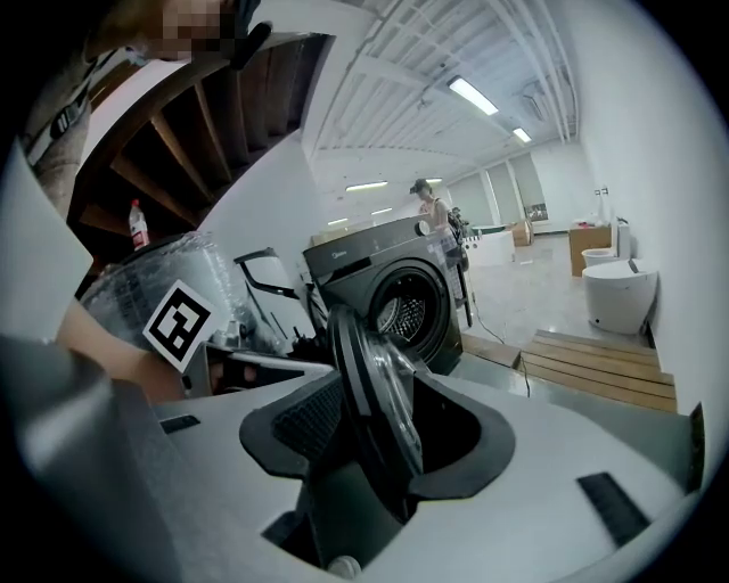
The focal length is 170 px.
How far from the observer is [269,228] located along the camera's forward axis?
157.0 cm

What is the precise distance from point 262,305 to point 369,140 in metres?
3.107

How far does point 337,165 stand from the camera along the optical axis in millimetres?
2936

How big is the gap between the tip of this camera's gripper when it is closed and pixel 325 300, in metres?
0.451

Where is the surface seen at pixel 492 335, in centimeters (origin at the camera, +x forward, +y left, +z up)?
(138.9, -112.4, -41.8)

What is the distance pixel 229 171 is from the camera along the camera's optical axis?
1134mm

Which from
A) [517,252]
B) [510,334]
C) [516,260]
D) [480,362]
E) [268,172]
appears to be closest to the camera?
[480,362]

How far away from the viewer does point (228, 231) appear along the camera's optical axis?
4.422ft

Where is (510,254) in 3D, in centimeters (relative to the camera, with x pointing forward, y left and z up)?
(287.5, -279.2, 73.2)

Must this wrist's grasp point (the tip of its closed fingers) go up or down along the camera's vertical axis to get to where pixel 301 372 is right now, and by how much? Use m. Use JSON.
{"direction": "down", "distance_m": 0.024}

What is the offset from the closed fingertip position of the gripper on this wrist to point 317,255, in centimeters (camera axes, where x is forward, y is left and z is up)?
(40.6, 16.4, 16.2)

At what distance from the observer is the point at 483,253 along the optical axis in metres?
3.200

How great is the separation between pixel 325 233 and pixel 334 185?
3278mm

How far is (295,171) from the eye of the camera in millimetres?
1652

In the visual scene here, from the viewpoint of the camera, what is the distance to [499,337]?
4.331 feet

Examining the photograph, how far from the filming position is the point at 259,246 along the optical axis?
153.0cm

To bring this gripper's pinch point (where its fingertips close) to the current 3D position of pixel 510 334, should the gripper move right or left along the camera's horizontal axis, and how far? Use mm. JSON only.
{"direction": "right", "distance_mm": 1259}

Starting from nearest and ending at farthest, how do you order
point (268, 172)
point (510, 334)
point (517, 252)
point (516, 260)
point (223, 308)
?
1. point (223, 308)
2. point (510, 334)
3. point (268, 172)
4. point (516, 260)
5. point (517, 252)

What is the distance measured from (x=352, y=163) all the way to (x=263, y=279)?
3169 millimetres

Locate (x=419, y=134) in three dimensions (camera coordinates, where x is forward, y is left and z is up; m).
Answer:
(2.532, -0.900, 2.961)

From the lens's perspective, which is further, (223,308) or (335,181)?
(335,181)

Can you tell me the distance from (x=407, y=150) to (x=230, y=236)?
3.713 meters

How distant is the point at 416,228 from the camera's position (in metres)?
0.674

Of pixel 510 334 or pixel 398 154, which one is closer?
pixel 510 334

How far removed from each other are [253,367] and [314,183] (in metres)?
2.228

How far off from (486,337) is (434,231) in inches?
48.98

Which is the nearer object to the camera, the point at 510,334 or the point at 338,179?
the point at 510,334
